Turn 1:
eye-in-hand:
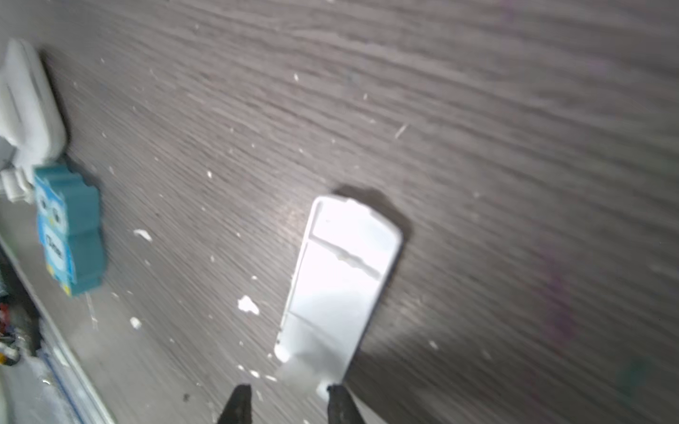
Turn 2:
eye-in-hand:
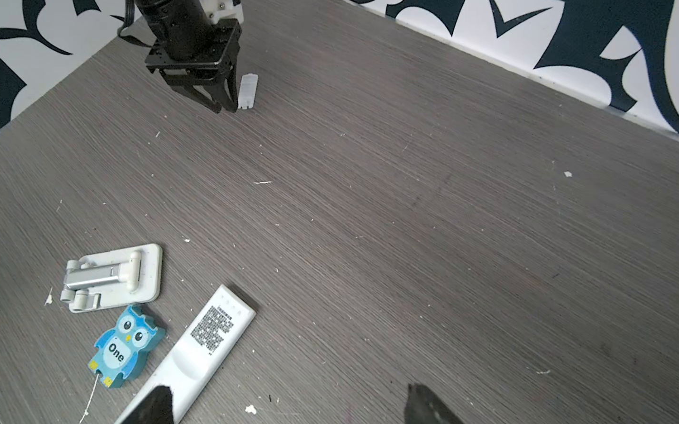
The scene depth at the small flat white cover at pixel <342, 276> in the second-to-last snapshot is 0.09 m.
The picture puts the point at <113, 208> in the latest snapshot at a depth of 0.39 m.
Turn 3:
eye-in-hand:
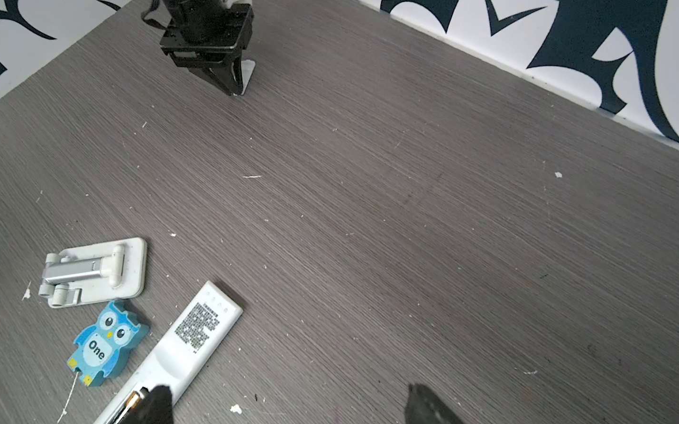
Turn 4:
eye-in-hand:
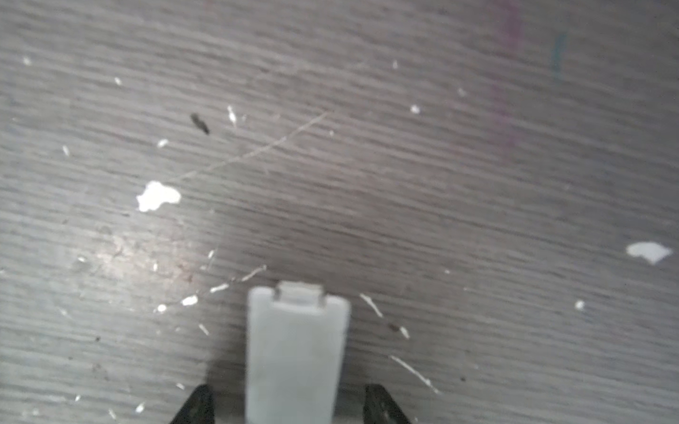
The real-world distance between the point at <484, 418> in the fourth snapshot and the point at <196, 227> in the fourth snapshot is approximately 0.11 m.
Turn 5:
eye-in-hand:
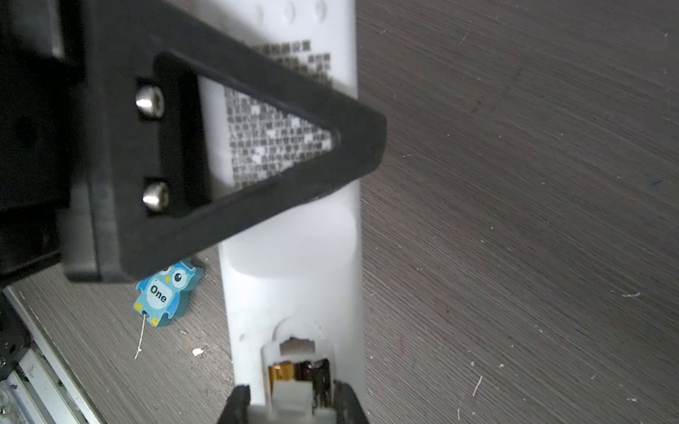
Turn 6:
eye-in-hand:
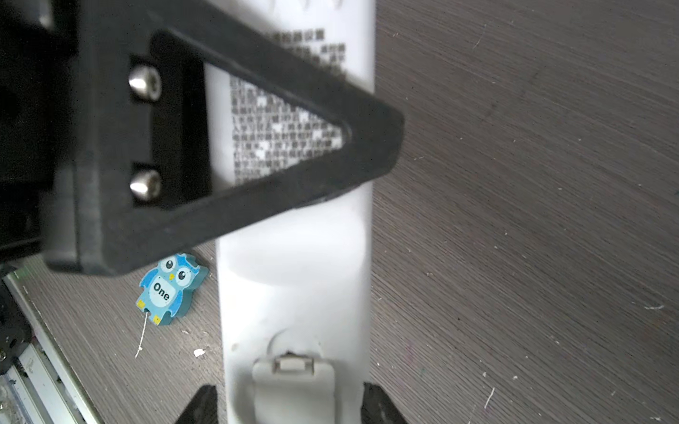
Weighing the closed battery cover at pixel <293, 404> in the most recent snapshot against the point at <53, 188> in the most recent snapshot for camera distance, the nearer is the point at <53, 188> in the most recent snapshot.
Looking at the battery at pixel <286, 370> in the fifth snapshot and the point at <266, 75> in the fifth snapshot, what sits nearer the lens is the point at <266, 75> in the fifth snapshot.
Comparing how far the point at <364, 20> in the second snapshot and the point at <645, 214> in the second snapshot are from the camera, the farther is the point at <364, 20> in the second snapshot.
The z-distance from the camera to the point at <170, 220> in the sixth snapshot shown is 0.07 m.
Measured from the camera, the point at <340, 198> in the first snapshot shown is 0.09 m away.
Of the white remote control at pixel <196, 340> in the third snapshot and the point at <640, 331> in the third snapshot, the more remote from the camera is the point at <640, 331> in the third snapshot.
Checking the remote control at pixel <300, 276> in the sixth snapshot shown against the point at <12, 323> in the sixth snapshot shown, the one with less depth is the remote control at pixel <300, 276> in the sixth snapshot shown.
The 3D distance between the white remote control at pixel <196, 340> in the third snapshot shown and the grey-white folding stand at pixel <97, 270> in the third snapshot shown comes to 0.14 m.
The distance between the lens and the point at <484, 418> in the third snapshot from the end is 0.11 m.
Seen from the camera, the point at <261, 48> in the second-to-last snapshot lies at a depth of 0.09 m.
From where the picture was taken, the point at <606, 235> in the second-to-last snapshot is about 0.30 m away.
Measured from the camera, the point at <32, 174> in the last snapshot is 0.06 m away.
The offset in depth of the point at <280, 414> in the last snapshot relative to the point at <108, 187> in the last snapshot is 0.03 m.
